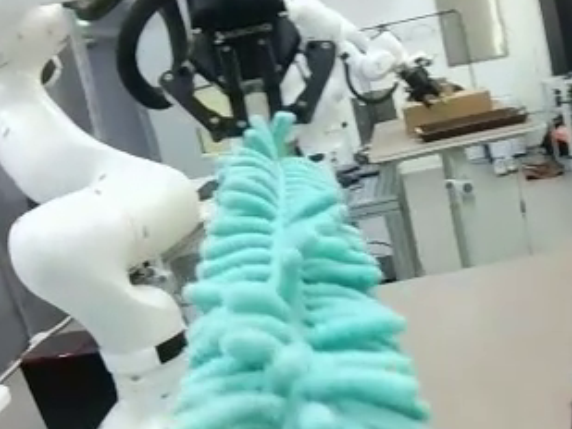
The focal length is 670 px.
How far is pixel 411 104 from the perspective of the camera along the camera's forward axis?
2.54m

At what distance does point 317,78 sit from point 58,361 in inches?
79.29

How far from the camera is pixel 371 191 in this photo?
2.45 m

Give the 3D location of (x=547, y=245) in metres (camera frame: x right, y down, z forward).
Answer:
(1.426, 0.166, 3.461)

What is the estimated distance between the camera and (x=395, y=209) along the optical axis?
2253 millimetres

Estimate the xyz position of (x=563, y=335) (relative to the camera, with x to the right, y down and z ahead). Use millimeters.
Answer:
(294, 130, 660)

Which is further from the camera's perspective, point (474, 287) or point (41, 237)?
point (474, 287)

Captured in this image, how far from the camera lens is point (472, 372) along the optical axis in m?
0.64

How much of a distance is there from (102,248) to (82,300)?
6.6cm

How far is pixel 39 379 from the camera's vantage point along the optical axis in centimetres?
224.5

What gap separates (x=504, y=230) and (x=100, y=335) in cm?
330.1

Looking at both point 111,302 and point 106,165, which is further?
point 106,165

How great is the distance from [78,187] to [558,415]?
1.973 feet

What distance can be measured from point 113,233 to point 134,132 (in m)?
5.66

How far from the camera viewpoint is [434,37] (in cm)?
607.0

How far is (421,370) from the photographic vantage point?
26.77 inches

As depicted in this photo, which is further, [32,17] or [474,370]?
[32,17]

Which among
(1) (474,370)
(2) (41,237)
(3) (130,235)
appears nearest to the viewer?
(1) (474,370)

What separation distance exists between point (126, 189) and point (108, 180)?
3.3 cm

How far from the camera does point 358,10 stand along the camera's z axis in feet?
19.83

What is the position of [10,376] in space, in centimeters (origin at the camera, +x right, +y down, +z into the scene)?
(-174.4, 99.0, 385.5)

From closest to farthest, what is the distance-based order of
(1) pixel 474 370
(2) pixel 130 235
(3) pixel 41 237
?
1. (1) pixel 474 370
2. (3) pixel 41 237
3. (2) pixel 130 235

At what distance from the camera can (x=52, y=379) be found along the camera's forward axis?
7.337 feet
